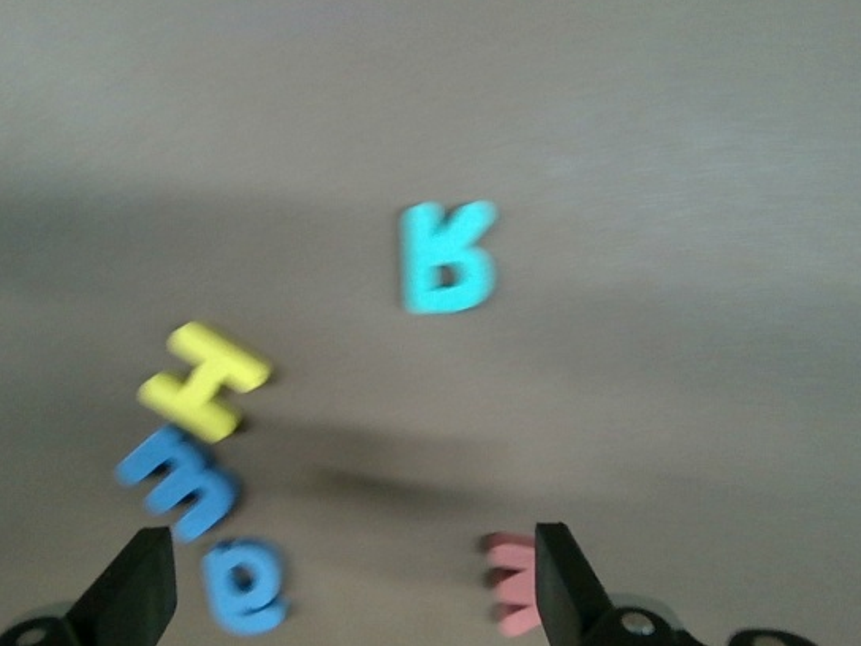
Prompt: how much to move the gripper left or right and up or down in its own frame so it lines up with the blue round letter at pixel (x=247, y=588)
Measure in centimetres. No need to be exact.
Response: left by 4 centimetres and down by 4 centimetres

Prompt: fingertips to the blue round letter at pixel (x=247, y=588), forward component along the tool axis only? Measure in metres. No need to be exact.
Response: roughly 0.05 metres

